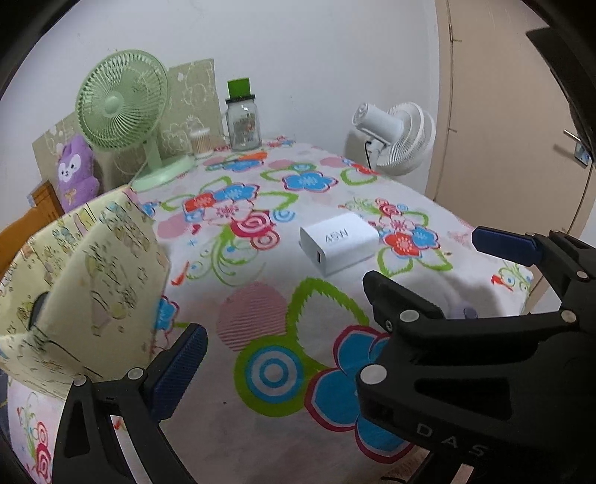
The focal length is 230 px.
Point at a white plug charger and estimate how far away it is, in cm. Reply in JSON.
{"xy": [338, 242], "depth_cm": 18.1}
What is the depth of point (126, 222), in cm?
13.5
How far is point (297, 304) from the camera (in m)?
0.170
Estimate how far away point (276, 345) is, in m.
0.145
